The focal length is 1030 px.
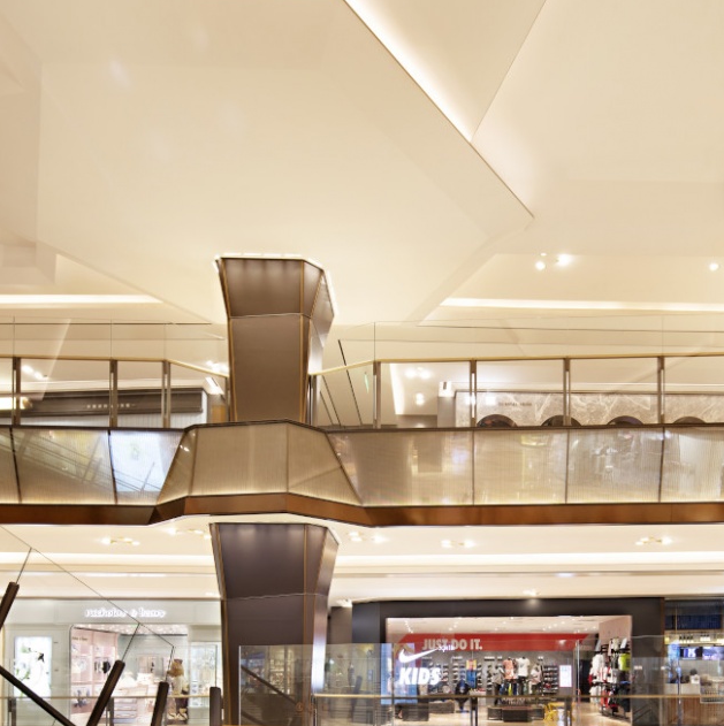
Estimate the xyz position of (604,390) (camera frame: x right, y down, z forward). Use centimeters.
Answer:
(347, 40, 1450)

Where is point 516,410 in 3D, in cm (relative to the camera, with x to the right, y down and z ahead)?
(222, 68, 1466)

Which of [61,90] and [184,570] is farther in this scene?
[184,570]

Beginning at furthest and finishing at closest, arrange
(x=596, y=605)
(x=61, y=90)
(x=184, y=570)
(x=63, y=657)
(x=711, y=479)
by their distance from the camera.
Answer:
1. (x=596, y=605)
2. (x=184, y=570)
3. (x=711, y=479)
4. (x=61, y=90)
5. (x=63, y=657)

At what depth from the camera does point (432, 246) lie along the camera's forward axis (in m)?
14.4

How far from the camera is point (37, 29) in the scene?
9.75 meters

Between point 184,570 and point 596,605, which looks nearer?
point 184,570

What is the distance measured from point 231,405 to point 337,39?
6653 mm

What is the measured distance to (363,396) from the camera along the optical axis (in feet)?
49.0

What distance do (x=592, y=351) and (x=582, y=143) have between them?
12.3 ft

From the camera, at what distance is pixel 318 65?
1002 centimetres

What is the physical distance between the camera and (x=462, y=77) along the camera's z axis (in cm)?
1032

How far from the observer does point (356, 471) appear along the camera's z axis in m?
14.6

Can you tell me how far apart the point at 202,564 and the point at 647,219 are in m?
10.9

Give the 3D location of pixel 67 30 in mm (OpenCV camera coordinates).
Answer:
(-2616, -2959, 9709)

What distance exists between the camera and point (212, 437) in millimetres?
13783

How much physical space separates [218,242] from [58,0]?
17.9ft

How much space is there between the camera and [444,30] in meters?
9.56

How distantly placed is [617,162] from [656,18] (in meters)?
3.24

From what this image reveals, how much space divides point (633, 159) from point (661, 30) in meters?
2.99

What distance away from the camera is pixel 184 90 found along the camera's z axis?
10519mm

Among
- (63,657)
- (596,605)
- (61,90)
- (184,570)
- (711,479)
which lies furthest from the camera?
(596,605)

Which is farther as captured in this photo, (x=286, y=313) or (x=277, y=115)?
(x=286, y=313)
